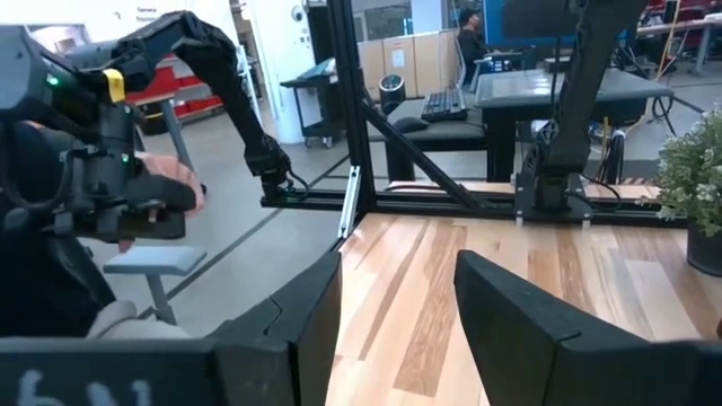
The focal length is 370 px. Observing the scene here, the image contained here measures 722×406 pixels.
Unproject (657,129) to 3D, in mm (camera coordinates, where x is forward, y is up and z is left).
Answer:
(3263, 686, -2629)

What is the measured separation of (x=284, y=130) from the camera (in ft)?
14.701

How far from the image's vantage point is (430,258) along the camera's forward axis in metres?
0.610

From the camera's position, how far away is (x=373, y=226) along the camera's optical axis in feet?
2.437

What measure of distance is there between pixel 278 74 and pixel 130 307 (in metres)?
3.820

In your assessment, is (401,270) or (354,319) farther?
(401,270)

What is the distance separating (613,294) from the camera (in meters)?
0.478

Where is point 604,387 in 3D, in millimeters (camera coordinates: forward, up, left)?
(49, -25, -32)

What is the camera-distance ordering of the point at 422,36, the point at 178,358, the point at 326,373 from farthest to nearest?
1. the point at 422,36
2. the point at 326,373
3. the point at 178,358

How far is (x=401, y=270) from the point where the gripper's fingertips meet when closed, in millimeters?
492

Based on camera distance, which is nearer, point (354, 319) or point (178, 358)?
point (178, 358)

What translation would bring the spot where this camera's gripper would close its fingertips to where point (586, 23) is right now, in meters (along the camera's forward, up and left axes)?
(0.334, 0.242, -0.259)

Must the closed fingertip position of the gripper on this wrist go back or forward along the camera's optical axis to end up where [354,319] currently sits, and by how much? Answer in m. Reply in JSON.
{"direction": "forward", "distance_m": 0.391}

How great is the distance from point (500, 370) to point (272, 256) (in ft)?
7.806

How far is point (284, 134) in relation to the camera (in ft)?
14.774

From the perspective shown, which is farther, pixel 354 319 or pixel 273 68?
pixel 273 68

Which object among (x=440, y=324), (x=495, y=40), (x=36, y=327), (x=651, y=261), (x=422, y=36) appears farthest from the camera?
(x=422, y=36)

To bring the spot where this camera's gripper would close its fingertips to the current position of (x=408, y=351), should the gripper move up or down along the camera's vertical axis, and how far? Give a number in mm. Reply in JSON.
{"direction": "down", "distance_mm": 157}

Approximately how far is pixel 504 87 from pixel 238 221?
2366mm

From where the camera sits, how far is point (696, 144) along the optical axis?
43.8 centimetres

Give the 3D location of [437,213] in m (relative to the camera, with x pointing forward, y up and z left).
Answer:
(0.741, -0.018, -0.144)

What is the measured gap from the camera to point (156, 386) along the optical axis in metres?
0.035

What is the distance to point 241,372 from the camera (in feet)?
0.132

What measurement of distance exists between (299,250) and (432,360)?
6.608ft

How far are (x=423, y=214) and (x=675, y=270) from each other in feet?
1.331

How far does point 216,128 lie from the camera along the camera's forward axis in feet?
19.104

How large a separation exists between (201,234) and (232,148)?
259.8 centimetres
